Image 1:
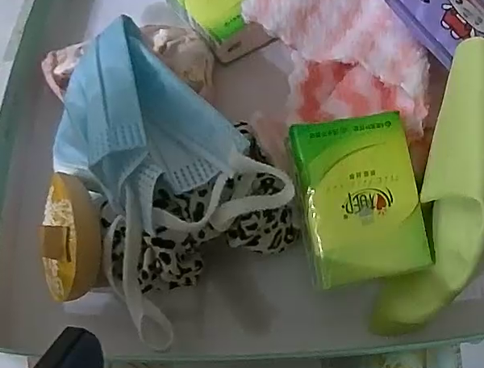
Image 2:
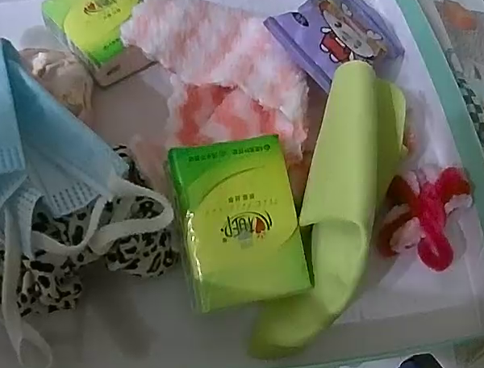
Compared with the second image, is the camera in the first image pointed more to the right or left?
Left.

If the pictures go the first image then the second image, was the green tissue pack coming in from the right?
Yes.

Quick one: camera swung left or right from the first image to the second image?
Right.

